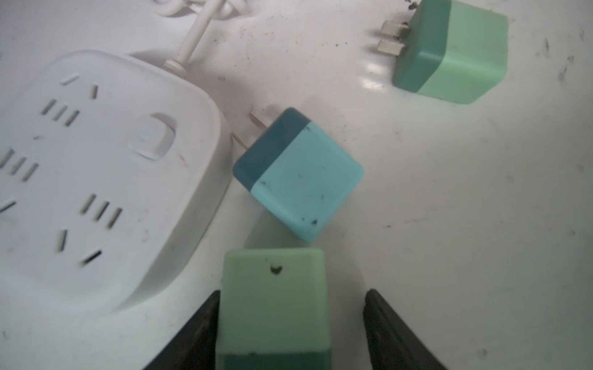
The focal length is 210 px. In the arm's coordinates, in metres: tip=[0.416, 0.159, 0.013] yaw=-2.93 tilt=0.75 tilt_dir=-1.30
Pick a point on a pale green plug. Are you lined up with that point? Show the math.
Pale green plug: pixel (275, 288)
Spot straight below the gripper: (293, 300)
Error right in the image ≈ -0.005 m
Error up in the image ≈ 0.008 m
Image right, in the arm's axes = (cos(yaw), sin(yaw)) = (cos(-2.93), sin(-2.93)) = (-0.978, -0.210)
Image up, in the arm's axes = (-sin(yaw), cos(yaw)) = (0.210, -0.978)
Move = error right * image right + error up * image up = -0.005 * (-0.978, -0.210) + 0.008 * (0.210, -0.978) = (0.007, -0.007) m
New position = tip + move = (0.416, 0.159) + (0.007, -0.007) = (0.423, 0.152) m
Distance to move = sqrt(0.007^2 + (-0.007)^2) = 0.010 m
Lined up (within 0.02 m)? 0.010 < 0.02, so yes
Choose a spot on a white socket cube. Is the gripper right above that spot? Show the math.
White socket cube: pixel (96, 176)
Spot straight below the gripper: (293, 300)
Error right in the image ≈ -0.077 m
Error up in the image ≈ 0.048 m
Image right, in the arm's axes = (cos(yaw), sin(yaw)) = (cos(-2.93), sin(-2.93)) = (-0.978, -0.210)
Image up, in the arm's axes = (-sin(yaw), cos(yaw)) = (0.210, -0.978)
Move = error right * image right + error up * image up = -0.077 * (-0.978, -0.210) + 0.048 * (0.210, -0.978) = (0.085, -0.031) m
New position = tip + move = (0.416, 0.159) + (0.085, -0.031) = (0.501, 0.128) m
Distance to move = sqrt(0.085^2 + (-0.031)^2) = 0.090 m
Lined up (within 0.02 m)? 0.090 >= 0.02, so no
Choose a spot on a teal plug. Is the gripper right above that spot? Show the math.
Teal plug: pixel (301, 179)
Spot straight below the gripper: (293, 300)
Error right in the image ≈ 0.005 m
Error up in the image ≈ 0.047 m
Image right, in the arm's axes = (cos(yaw), sin(yaw)) = (cos(-2.93), sin(-2.93)) = (-0.978, -0.210)
Image up, in the arm's axes = (-sin(yaw), cos(yaw)) = (0.210, -0.978)
Move = error right * image right + error up * image up = 0.005 * (-0.978, -0.210) + 0.047 * (0.210, -0.978) = (0.005, -0.047) m
New position = tip + move = (0.416, 0.159) + (0.005, -0.047) = (0.421, 0.112) m
Distance to move = sqrt(0.005^2 + (-0.047)^2) = 0.047 m
Lined up (within 0.02 m)? 0.047 >= 0.02, so no
